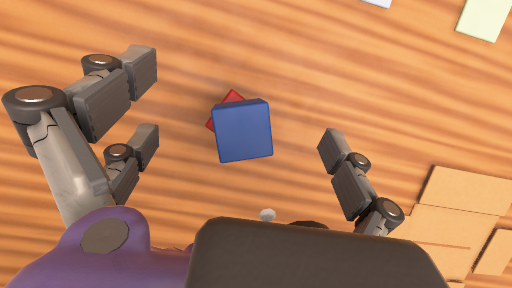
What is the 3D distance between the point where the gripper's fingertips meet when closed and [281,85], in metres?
0.119

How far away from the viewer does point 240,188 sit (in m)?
0.282

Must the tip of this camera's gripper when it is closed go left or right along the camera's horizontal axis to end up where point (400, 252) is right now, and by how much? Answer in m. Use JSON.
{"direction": "right", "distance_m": 0.026}

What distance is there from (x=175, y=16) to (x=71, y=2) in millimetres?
96

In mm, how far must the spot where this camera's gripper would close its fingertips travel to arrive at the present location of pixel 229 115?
19

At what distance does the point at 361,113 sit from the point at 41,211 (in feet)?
1.345

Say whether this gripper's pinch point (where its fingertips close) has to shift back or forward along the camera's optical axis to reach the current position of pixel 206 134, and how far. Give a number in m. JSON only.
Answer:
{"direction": "forward", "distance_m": 0.104}

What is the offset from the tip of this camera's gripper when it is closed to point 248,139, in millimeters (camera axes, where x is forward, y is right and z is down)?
(19, 2, 10)

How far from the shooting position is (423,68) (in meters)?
0.267

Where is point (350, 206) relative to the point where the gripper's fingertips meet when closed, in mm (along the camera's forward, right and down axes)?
(-34, 60, 48)

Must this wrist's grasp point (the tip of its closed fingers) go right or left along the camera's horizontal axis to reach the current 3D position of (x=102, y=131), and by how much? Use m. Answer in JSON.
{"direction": "left", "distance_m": 0.053}

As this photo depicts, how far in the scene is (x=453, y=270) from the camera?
367 mm

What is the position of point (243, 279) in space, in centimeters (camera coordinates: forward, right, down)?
(2.0, -0.1, 1.3)

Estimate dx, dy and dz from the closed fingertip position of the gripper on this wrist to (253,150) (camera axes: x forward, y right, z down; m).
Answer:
(0.022, 0.006, 0.019)

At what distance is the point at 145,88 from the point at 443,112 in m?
0.353

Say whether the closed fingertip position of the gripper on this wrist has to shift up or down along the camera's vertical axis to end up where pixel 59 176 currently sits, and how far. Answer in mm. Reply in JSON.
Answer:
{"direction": "down", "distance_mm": 22}

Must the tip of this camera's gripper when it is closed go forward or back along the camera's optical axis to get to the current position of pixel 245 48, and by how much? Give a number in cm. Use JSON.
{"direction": "forward", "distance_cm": 8.3}

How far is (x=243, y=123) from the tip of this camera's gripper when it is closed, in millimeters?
15

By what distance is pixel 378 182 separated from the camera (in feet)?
0.999

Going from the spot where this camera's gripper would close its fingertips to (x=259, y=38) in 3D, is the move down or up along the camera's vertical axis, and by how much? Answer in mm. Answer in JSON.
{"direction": "up", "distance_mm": 102}
